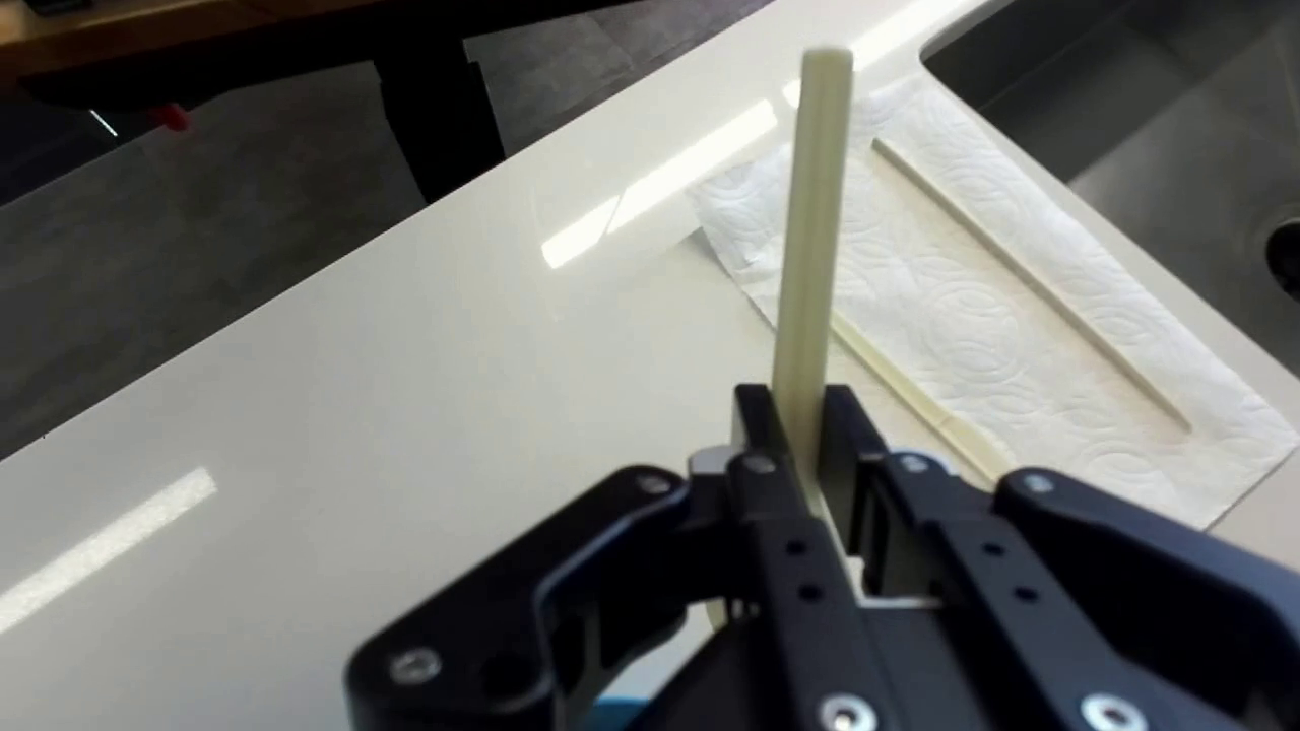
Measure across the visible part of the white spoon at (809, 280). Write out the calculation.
Actual size ≈ 1.0 cm
Edges: (781, 279), (833, 282)
Apparent size = √((833 − 781)² + (282 − 279)²) = 52 px
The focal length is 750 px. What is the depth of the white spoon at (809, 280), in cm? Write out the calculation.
Depth = focal length × actual size / apparent size = 750 × 1.0 / 52 = 14.4 cm
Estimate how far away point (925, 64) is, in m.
0.47
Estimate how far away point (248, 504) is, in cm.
34.5
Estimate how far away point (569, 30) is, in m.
1.59
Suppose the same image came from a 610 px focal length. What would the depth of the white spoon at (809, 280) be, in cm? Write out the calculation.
Depth = focal length × actual size / apparent size = 610 × 1.0 / 52 = 11.7 cm
